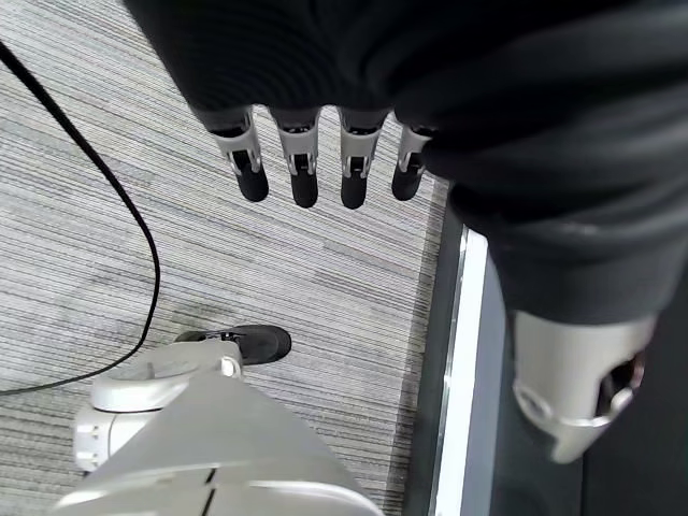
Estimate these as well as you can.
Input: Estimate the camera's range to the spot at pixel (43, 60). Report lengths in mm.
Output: 545 millimetres
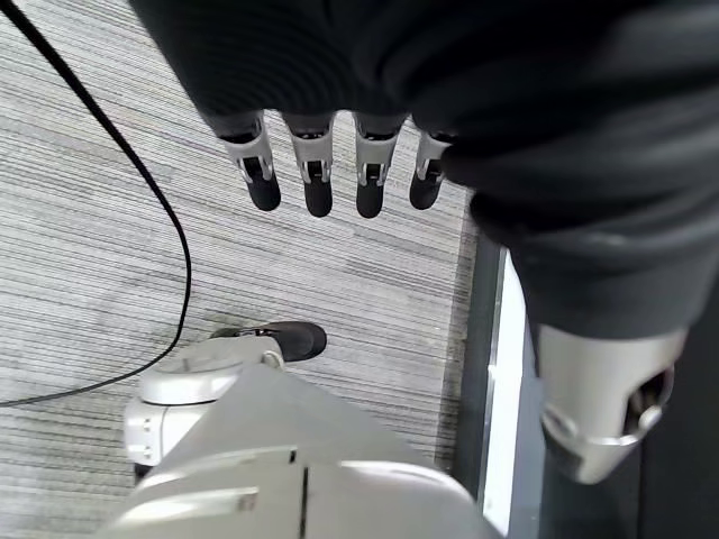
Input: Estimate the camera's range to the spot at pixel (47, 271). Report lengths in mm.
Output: 510 millimetres
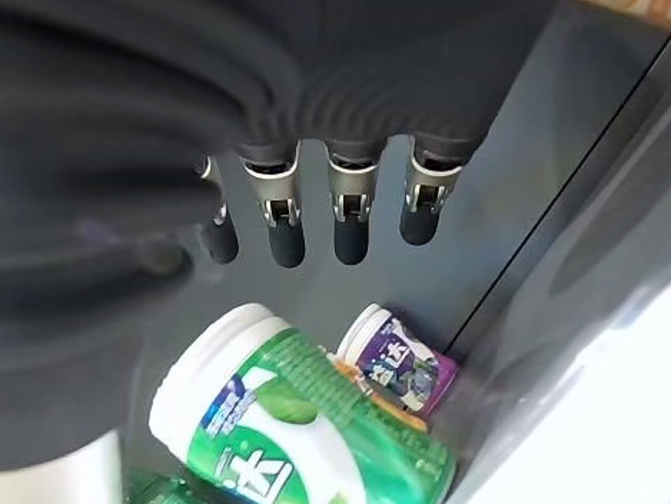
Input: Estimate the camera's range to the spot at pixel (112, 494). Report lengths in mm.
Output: 69 millimetres
